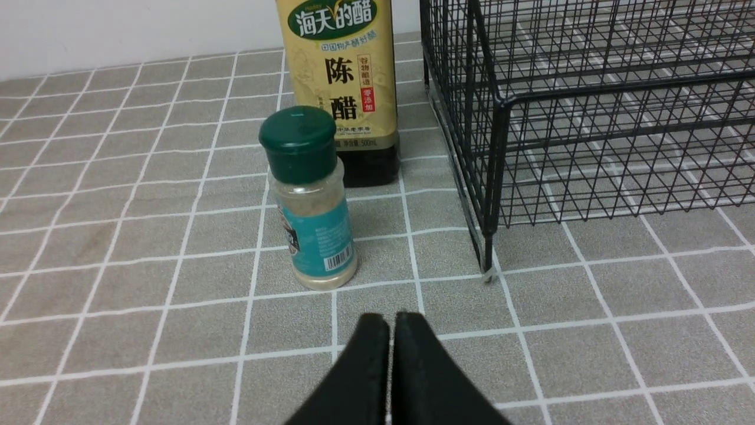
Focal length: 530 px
What would you say the width of the shaker at 309,201 is in centimetres? around 3.3 cm
